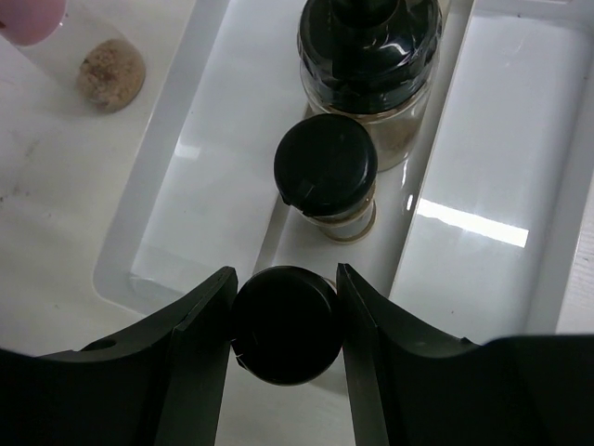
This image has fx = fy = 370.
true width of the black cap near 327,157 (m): 0.040
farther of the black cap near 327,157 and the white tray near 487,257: white tray
